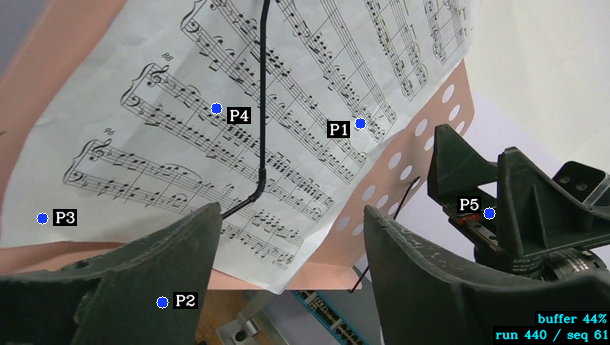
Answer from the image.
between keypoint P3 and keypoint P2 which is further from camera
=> keypoint P3
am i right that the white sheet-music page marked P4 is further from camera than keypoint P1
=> No
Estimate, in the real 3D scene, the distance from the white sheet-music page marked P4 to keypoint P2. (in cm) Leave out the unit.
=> 9.8
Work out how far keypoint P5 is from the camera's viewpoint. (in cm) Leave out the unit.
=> 29.5
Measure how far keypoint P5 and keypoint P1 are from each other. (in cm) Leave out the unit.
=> 16.4
